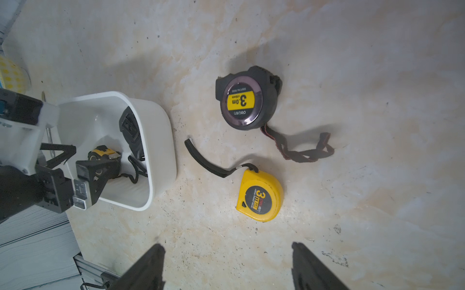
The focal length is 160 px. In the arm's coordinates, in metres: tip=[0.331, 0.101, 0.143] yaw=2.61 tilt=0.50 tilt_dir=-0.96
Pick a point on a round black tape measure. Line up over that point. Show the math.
Round black tape measure: pixel (247, 91)
Spot straight below the gripper: (277, 170)
Error right in the image ≈ -0.029 m
Error up in the image ≈ 0.089 m
Image right, in the arm's axes = (cos(yaw), sin(yaw)) = (cos(2.61), sin(2.61)) = (-0.862, 0.507)
Image up, in the arm's axes = (-sin(yaw), cos(yaw)) = (-0.507, -0.862)
Move = error right * image right + error up * image up = -0.029 * (-0.862, 0.507) + 0.089 * (-0.507, -0.862) = (-0.020, -0.091) m
New position = tip + move = (0.331, 0.101) + (-0.020, -0.091) = (0.311, 0.010) m
Distance to move = sqrt((-0.020)^2 + (-0.091)^2) = 0.093 m
Lined up before moving (within 0.02 m)? 0.093 >= 0.02, so no
